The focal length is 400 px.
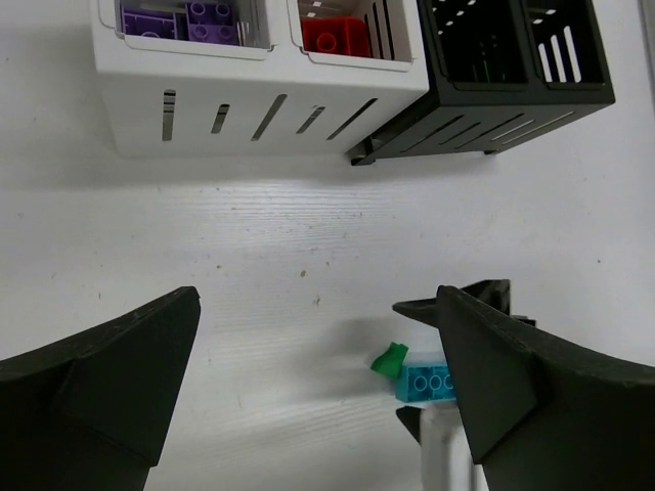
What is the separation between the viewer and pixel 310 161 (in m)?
0.359

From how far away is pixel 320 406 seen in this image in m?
0.337

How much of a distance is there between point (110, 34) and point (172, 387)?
6.41 inches

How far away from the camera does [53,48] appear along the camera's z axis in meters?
0.288

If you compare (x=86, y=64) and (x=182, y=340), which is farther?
(x=86, y=64)

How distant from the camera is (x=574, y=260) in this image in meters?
0.482

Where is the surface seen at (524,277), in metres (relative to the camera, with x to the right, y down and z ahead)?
(0.217, 0.030, 0.445)

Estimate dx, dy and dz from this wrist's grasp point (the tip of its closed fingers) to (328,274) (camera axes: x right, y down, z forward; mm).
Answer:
(4, 4, 204)

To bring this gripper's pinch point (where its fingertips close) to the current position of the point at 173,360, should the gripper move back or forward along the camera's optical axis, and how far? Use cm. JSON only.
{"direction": "back", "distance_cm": 2.2}

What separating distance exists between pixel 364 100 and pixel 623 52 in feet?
1.794

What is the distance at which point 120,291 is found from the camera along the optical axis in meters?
0.288

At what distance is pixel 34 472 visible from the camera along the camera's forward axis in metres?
0.071

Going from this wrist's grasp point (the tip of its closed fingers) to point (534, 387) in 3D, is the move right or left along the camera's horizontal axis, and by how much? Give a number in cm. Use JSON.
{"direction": "right", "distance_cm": 4.7}

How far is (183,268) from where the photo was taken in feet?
1.007

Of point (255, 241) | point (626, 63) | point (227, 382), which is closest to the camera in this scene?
point (227, 382)

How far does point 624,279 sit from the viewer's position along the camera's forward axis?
516mm

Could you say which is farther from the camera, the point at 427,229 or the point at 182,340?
the point at 427,229

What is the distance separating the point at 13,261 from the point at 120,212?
0.073 meters

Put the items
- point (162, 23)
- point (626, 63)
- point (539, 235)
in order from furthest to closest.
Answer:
1. point (626, 63)
2. point (539, 235)
3. point (162, 23)

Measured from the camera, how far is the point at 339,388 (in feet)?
1.133

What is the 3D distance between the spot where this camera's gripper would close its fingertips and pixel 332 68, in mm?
145

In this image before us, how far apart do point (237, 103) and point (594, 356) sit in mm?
217

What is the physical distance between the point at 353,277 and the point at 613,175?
16.41 inches

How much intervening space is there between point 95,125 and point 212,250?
124 millimetres

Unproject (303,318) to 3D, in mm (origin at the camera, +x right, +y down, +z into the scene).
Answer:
(-23, 57, 340)

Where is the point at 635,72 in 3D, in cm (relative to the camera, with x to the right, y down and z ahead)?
(44.6, -26.3, 58.1)

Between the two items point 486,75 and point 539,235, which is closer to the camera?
point 486,75
